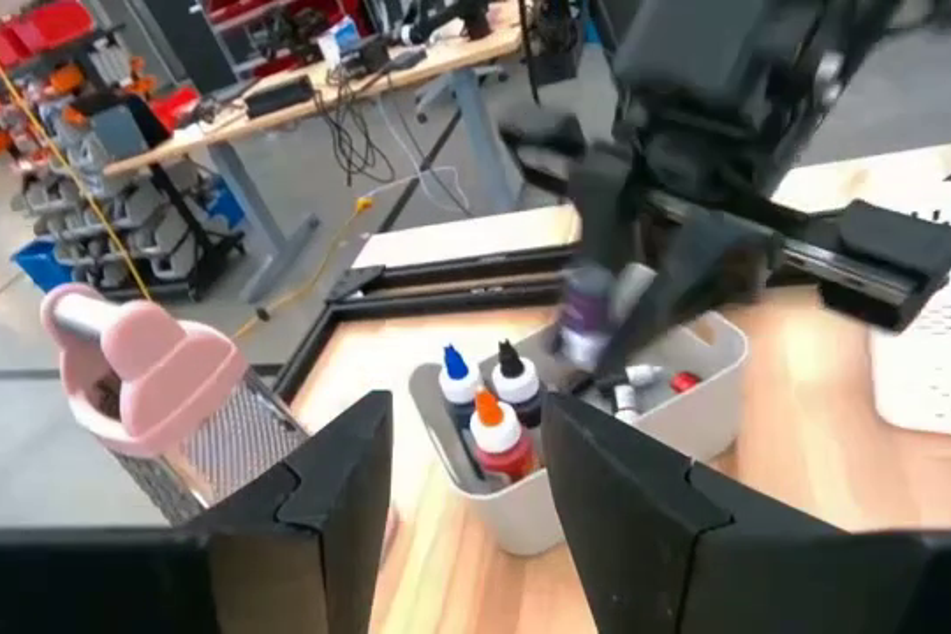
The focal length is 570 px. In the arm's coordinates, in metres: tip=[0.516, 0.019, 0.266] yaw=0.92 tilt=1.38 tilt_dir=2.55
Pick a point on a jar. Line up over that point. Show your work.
Jar: pixel (592, 321)
Where the gripper would land: below the image
Error right in the image ≈ 0.043 m
Error up in the image ≈ 0.122 m
Image right, in the arm's axes = (cos(yaw), sin(yaw)) = (cos(0.92), sin(0.92)) = (0.606, 0.796)
Image up, in the arm's axes = (-sin(yaw), cos(yaw)) = (-0.796, 0.606)
Move = error right × image right + error up × image up = 0.043 × (0.606, 0.796) + 0.122 × (-0.796, 0.606) = (-0.071, 0.108) m
Goal = tip + move = (0.516, 0.019) + (-0.071, 0.108) = (0.445, 0.127) m
Length of the move = √((-0.071)² + 0.108²) = 0.129 m
Lined up before moving (within 0.02 m)? 0.129 ≥ 0.02, so no
